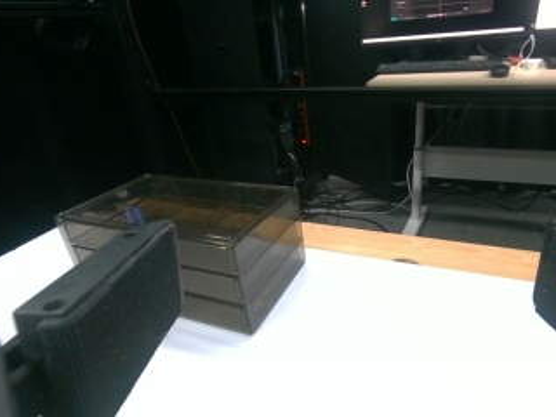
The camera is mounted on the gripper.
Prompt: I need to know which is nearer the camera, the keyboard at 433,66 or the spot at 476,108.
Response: The keyboard at 433,66 sits closer.

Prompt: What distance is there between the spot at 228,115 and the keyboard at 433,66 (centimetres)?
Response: It's about 81.0 cm.

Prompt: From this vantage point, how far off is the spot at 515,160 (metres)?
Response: The camera is 1.505 m from the spot at 515,160.

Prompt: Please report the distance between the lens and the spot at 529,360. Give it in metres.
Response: Estimated at 0.300 m.

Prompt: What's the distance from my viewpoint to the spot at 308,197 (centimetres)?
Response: Estimated at 226.8 cm.

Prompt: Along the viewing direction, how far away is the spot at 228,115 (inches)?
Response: Depth: 60.8 in.

